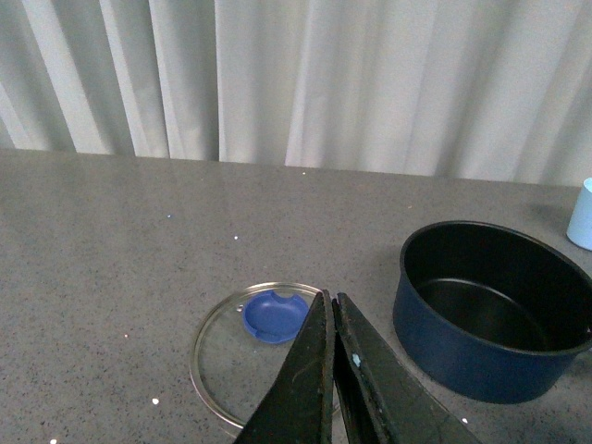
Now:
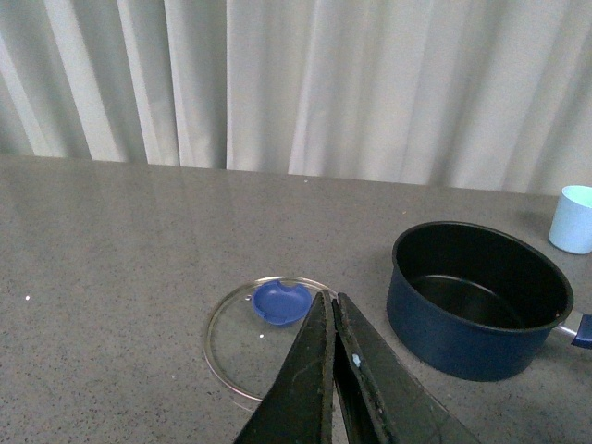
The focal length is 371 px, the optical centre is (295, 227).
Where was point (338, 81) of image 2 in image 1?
[337, 65]
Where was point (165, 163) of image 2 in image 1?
[153, 155]
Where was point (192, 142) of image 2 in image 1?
[182, 133]
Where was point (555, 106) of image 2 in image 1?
[574, 90]
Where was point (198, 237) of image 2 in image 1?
[187, 237]
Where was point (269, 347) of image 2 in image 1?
[263, 365]
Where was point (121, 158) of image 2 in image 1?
[107, 150]
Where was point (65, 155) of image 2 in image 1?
[47, 148]
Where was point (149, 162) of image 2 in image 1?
[136, 154]
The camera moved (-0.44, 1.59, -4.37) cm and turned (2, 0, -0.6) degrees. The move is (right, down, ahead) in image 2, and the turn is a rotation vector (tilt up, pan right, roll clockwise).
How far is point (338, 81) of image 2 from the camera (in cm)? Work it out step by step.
In image 1: (337, 65)
Lens distortion: small
Corrected for the turn = (337, 65) rotated by (-2, 0, 0.6) degrees = (338, 81)
Shift in x = 338 − 338 = 0 px, too small to triangulate
Depth ≈ 66.3 cm
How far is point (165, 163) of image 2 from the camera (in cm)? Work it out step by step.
In image 1: (153, 155)
Lens distortion: small
Corrected for the turn = (153, 155) rotated by (-2, 0, 0.6) degrees = (155, 167)
Shift in x = 155 − 165 = -10 px
Pixels from centre = 155 − 295 = -140 px
Depth = (focal length × move right − pixels from centre × move ahead) ÷ shift = (371 × (-0.44) − (-140) × (-4.37)) ÷ (-10) = (-163.24 − 611.8) ÷ (-10) = -775.04 ÷ (-10) = 77.5 cm
